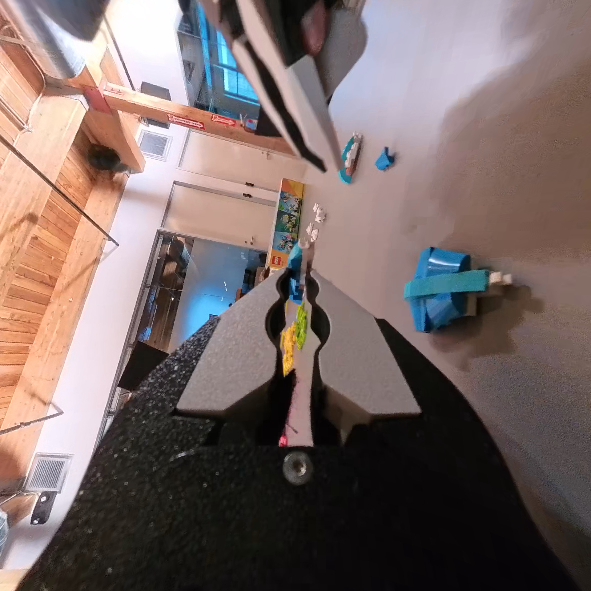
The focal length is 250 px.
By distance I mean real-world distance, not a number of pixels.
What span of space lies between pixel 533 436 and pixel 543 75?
0.13 m

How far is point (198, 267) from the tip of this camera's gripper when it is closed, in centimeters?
431.3

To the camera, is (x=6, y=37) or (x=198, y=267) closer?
(x=6, y=37)

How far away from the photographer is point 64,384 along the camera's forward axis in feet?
10.79

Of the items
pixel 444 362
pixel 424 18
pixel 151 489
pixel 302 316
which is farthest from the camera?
pixel 302 316

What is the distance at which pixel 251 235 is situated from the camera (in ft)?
14.64

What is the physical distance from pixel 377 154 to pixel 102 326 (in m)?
4.42

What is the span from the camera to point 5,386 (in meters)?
2.96

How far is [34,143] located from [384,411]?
13.693ft

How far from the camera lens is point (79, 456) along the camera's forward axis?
3154 millimetres

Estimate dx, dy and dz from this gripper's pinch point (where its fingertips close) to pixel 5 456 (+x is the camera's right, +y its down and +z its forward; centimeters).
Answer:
(-343.8, 191.5, 278.3)

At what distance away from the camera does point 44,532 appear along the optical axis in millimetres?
2891

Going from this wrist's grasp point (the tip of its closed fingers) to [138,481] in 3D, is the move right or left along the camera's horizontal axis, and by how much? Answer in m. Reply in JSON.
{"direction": "left", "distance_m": 0.032}

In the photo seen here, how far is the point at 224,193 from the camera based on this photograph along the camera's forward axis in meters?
4.50

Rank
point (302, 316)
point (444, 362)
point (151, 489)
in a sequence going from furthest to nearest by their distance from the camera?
1. point (302, 316)
2. point (444, 362)
3. point (151, 489)

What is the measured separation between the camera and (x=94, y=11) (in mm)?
133

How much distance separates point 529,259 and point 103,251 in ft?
15.78

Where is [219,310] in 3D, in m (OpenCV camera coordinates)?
(-1.237, 0.248, 4.043)

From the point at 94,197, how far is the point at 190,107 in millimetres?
2088

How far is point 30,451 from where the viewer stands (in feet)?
9.88

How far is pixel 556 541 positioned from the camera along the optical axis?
67 millimetres

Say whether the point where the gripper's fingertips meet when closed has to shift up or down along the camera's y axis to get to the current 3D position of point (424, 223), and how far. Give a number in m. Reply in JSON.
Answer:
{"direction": "up", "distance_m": 0.027}

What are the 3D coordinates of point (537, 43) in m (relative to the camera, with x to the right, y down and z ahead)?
(0.093, -0.097, 0.096)

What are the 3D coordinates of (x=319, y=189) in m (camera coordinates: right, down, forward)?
(0.045, -0.197, 0.460)

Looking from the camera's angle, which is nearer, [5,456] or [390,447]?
[390,447]

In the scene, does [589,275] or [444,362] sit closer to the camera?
[589,275]

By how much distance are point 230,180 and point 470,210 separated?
5.12 meters
